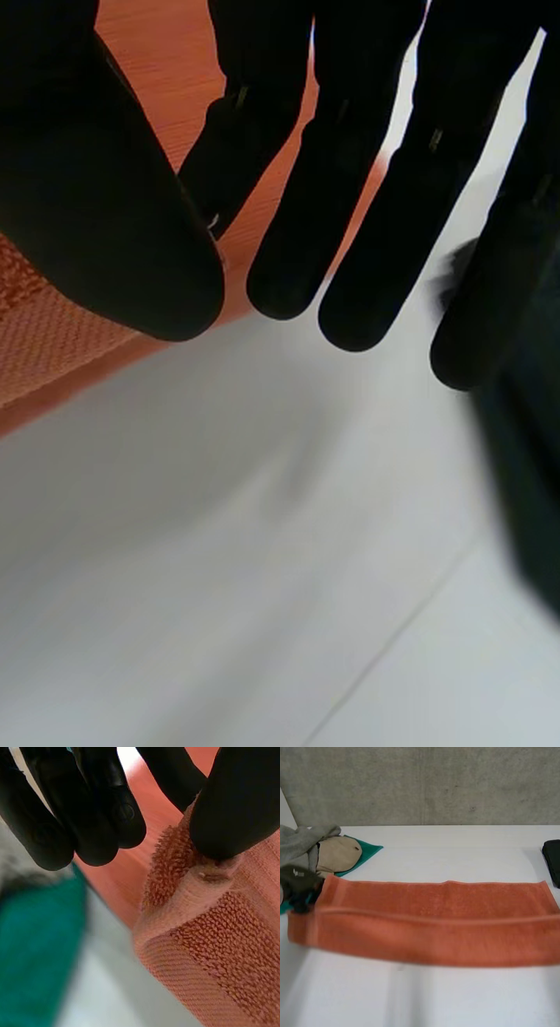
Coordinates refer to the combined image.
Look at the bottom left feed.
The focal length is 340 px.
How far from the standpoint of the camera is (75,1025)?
0.240 meters

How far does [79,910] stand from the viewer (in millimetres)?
256

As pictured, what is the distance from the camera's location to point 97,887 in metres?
0.271

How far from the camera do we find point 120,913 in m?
0.261

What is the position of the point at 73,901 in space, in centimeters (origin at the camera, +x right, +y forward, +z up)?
(-5.0, 25.3, -1.1)

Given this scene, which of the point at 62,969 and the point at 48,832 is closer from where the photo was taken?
the point at 48,832

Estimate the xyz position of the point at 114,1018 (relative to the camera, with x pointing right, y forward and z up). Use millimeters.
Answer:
(-17, 237, -89)

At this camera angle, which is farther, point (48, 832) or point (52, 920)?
point (52, 920)

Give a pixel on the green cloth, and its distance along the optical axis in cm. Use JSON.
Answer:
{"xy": [12, 1005], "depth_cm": 23.3}

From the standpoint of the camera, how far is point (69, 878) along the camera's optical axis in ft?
0.853

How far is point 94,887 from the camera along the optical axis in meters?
0.274

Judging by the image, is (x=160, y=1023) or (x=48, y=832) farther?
(x=160, y=1023)

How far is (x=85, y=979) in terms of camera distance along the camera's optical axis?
9.80 inches

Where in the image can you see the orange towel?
(264, 944)

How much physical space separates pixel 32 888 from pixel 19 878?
0.012 meters

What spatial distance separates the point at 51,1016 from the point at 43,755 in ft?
0.602

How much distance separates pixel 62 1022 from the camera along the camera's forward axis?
0.240 m

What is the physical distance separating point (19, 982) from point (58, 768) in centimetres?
16.8
